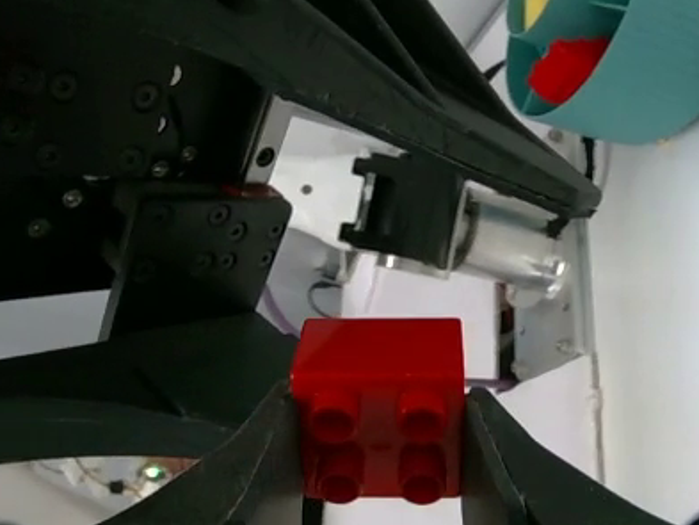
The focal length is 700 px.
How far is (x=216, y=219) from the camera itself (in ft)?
0.61

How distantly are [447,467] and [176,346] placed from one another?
87mm

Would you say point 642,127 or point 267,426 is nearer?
point 267,426

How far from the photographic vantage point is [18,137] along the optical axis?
142 millimetres

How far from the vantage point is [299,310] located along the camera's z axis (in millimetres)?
1553

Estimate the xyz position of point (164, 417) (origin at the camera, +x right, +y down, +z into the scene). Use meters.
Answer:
(-0.042, 0.035, 0.161)

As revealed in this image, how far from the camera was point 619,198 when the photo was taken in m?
0.48

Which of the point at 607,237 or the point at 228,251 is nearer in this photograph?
the point at 228,251

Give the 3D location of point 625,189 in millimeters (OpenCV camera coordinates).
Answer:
(192, -51, 477)

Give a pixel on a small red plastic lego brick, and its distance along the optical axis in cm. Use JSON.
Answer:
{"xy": [377, 374], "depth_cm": 12.4}

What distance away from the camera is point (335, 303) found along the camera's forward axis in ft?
4.52

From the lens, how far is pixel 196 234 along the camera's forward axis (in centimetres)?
18.5

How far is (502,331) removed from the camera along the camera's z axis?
0.58 metres

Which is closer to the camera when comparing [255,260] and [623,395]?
[255,260]

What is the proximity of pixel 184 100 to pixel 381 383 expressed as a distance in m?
0.09

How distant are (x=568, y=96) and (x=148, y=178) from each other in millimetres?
286

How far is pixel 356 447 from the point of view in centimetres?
13.0

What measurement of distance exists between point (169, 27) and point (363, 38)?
0.04m
